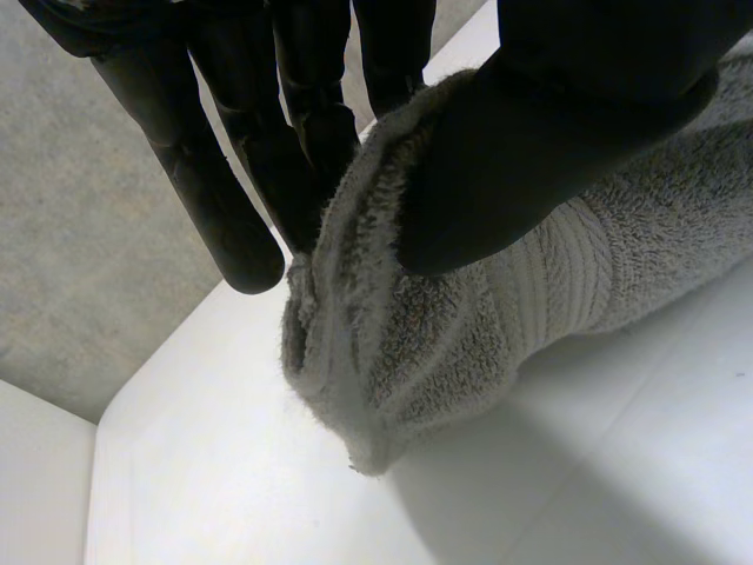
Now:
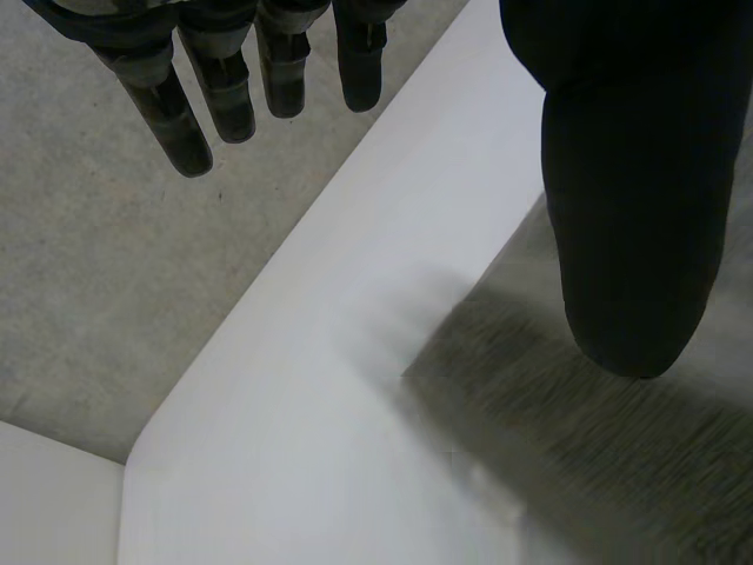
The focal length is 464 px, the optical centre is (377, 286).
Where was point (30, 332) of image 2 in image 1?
[18, 287]
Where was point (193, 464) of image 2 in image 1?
[171, 423]
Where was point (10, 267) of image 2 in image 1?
[6, 223]
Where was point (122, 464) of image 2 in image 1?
[95, 423]
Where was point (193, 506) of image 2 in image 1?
[170, 459]
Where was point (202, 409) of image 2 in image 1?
[182, 374]
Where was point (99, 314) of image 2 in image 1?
[88, 277]
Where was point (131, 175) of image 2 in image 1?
[133, 148]
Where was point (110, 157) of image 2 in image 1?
[115, 128]
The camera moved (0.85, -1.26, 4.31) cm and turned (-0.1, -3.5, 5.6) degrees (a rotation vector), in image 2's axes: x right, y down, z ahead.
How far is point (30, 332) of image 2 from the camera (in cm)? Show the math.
Match in image 1: (18, 287)
Lens distortion: small
Without the rotation = (18, 287) rotated by (0.1, 3.5, -5.6) degrees = (63, 318)
Parallax in x = 63 − 30 = 33 px
Pixels from centre = 63 − 377 = -314 px
Depth = (focal length × move right − pixels from centre × move ahead) / parallax = (464 × 0.85 − (-314) × 4.31) / 33 = (394.4 − (-1353.34)) / 33 = 1747.74 / 33 = 53.0 cm
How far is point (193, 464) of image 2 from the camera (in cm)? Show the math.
Match in image 1: (171, 423)
Lens distortion: small
Without the rotation = (171, 423) rotated by (0.1, 3.5, -5.6) degrees = (218, 436)
Parallax in y = 436 − 464 = -28 px
Pixels from centre = 436 − 286 = 150 px
Depth = (focal length × move down − pixels from centre × move ahead) / parallax = (464 × (-1.26) − 150 × 4.31) / (-28) = (-584.64 − 646.5) / (-28) = -1231.14 / (-28) = 44.0 cm
